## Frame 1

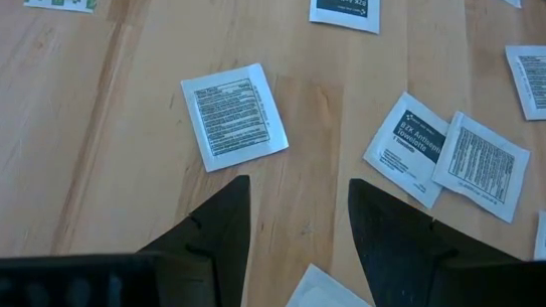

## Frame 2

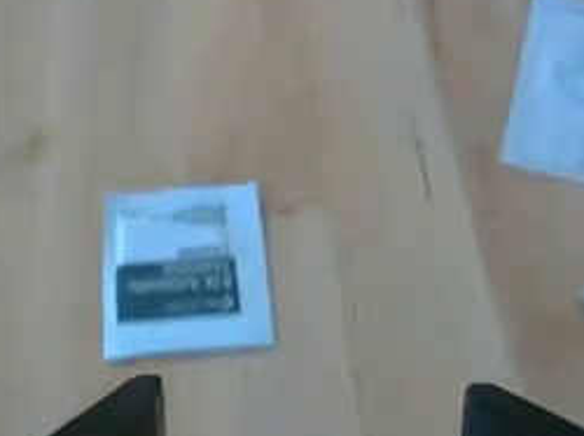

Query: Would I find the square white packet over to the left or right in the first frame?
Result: Right
